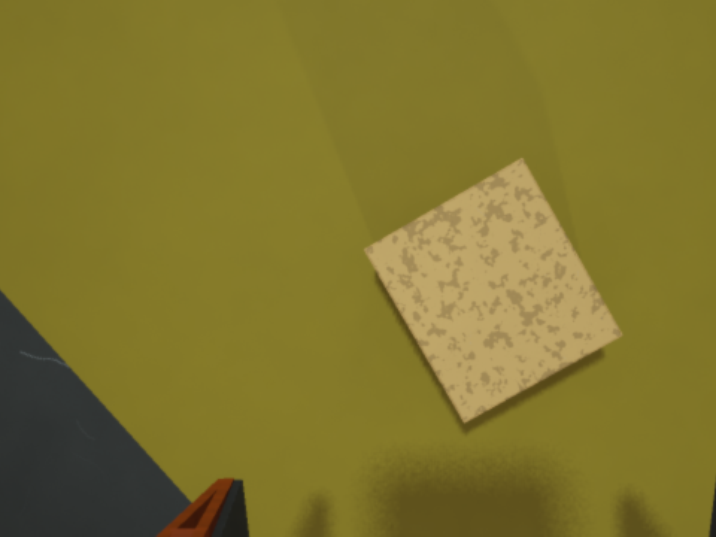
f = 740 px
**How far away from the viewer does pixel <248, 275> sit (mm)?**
302 millimeters

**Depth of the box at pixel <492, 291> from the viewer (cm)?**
25 centimeters

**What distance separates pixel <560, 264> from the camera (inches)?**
10 inches

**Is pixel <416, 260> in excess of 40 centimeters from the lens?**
no

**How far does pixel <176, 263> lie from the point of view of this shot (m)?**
0.30 meters

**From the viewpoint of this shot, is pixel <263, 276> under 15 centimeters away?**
no

